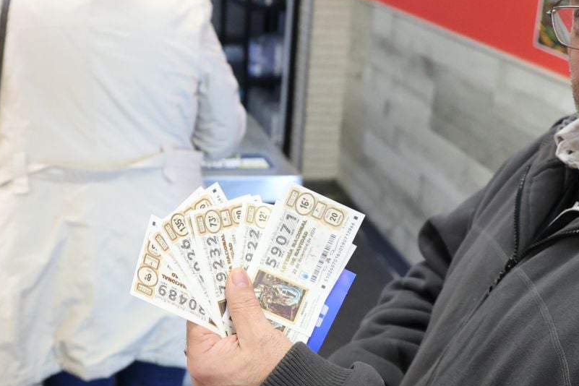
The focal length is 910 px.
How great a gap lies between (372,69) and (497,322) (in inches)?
197

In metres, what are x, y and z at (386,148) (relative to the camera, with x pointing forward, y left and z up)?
(5.90, -0.62, 0.28)

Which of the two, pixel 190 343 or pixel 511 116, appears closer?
pixel 190 343

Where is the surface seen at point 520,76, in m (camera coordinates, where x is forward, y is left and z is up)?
(4.08, -1.02, 0.51)

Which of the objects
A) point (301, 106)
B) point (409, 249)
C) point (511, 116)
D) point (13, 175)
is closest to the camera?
point (13, 175)

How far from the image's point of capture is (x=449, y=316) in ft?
4.84

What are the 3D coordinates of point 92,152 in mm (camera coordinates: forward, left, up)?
(2410, 529, 109)

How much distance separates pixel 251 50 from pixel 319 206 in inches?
242

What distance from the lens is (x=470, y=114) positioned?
4.62 meters

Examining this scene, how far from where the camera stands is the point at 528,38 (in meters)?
4.08

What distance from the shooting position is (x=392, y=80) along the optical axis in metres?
5.79

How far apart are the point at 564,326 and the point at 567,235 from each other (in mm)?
149

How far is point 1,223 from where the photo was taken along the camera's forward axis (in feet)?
8.05

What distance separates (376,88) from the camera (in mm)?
6092

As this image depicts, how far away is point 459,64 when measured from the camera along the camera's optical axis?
4.75 meters

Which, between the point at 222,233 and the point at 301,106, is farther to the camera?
the point at 301,106

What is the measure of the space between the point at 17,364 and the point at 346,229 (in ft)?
5.04

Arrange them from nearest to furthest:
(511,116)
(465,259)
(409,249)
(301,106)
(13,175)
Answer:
(465,259) → (13,175) → (511,116) → (409,249) → (301,106)

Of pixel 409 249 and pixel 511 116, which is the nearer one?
pixel 511 116

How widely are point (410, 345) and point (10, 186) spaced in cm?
127

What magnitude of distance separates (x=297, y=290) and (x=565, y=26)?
0.56m

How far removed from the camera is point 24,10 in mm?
2325

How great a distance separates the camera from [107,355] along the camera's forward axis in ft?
8.30
